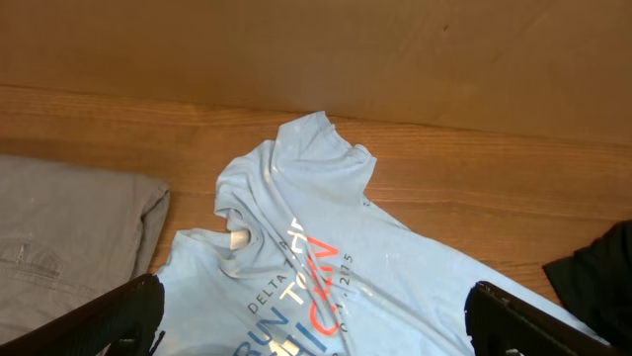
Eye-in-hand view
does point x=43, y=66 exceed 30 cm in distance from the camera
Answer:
Yes.
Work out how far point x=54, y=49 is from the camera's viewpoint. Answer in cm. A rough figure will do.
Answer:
44 cm.
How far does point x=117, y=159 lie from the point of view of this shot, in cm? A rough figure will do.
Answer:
51 cm.
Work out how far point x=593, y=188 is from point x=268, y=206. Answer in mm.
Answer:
666 mm.
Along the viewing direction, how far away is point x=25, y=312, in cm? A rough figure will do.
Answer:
36 cm.
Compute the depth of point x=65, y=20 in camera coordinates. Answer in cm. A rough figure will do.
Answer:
39 cm.
